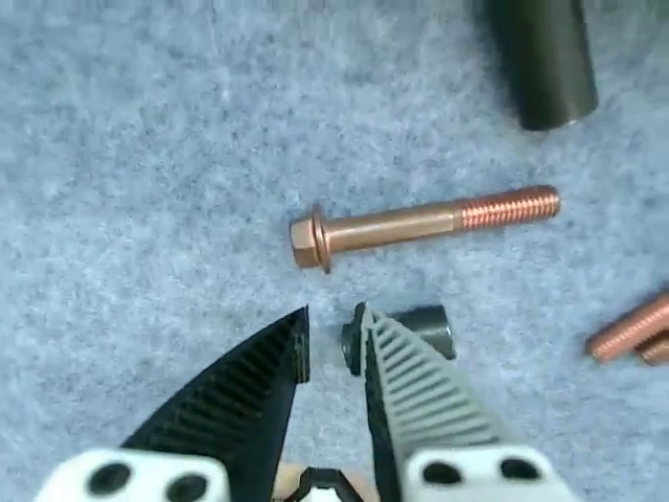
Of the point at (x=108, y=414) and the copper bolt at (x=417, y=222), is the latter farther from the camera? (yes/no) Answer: No.
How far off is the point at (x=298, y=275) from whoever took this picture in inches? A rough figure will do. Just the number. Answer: 6
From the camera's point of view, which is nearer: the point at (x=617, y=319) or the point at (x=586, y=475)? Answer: point at (x=617, y=319)
